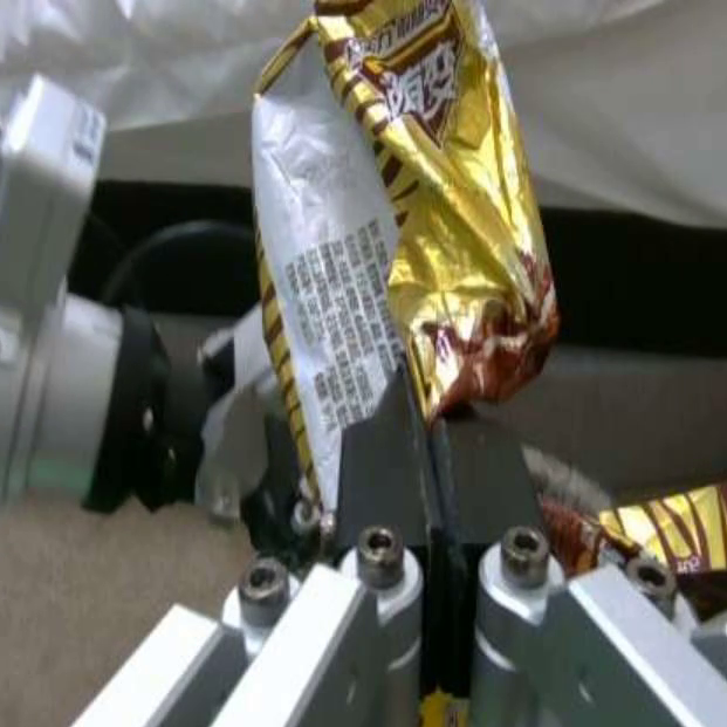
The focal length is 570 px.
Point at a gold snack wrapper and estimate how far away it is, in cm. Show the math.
Pixel: (396, 197)
Endpoints: (261, 268), (537, 210)
Size in pixels = √((537 − 261)² + (268 − 210)²) = 282 px
Real size ≈ 6.7 cm
Distance = focal length × real size / size in pixels = 570 × 6.7 / 282 = 13.5 cm
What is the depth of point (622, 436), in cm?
71.4
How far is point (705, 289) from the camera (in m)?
0.600
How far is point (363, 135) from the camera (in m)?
0.137
